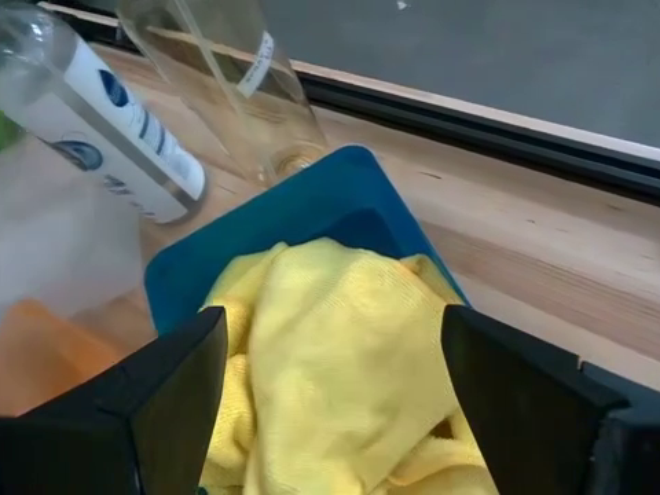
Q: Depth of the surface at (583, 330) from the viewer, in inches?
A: 11.6
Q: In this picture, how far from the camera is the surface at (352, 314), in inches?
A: 10.3
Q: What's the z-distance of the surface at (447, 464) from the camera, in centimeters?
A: 21.7
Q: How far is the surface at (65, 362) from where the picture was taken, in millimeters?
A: 381
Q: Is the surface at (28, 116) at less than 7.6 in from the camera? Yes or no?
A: no
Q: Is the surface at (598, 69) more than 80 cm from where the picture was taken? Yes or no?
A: yes
